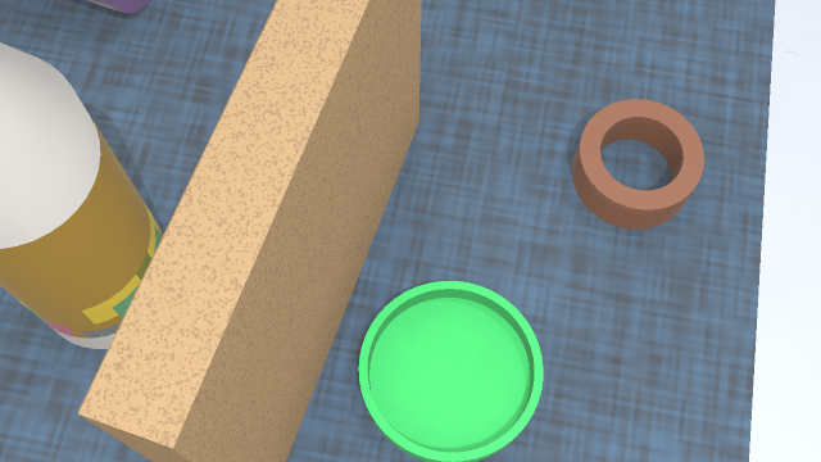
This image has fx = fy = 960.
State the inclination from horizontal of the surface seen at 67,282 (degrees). 90
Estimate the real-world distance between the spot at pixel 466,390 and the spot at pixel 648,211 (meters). 0.10
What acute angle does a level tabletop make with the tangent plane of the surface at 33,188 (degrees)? 68
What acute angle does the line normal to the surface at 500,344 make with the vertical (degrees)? 0
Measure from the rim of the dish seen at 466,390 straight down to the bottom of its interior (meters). 0.01
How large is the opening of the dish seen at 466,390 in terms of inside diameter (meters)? 0.06
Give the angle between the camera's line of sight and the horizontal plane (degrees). 67
